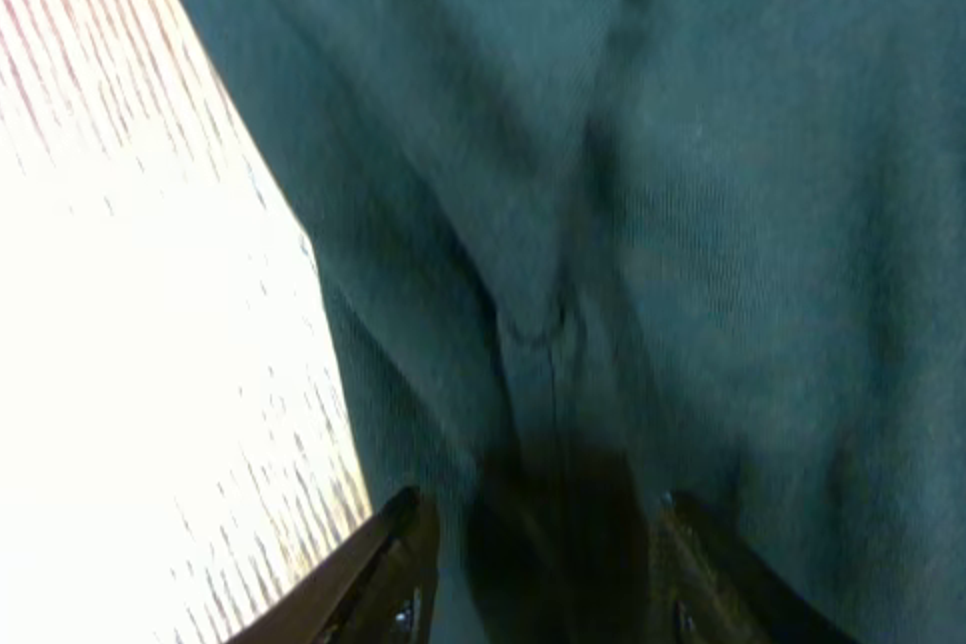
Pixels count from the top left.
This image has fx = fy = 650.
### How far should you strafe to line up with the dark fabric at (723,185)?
I'd say 1.3 in right.

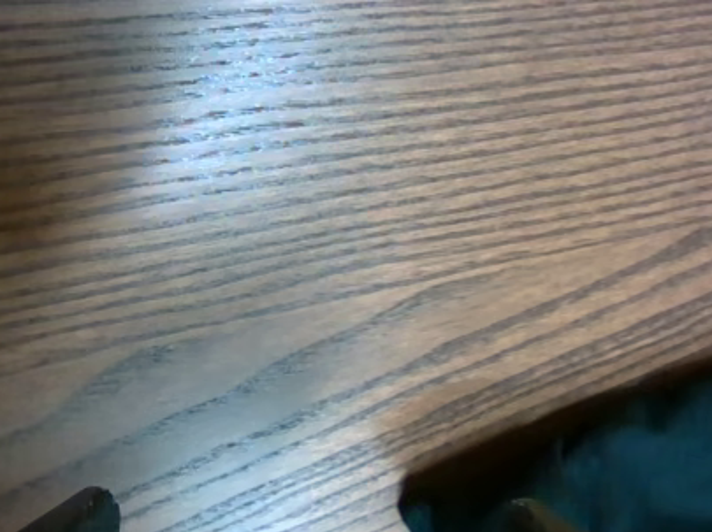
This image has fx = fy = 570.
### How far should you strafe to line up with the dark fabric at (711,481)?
I'd say 5.9 in right.

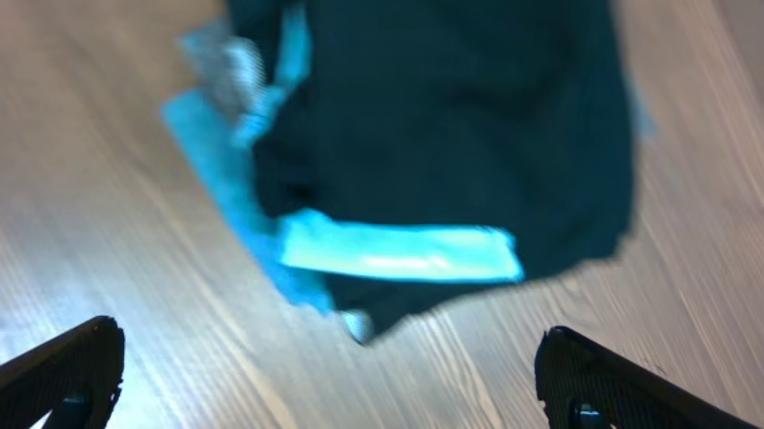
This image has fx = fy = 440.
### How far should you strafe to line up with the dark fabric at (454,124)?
I'd say 2.7 in right.

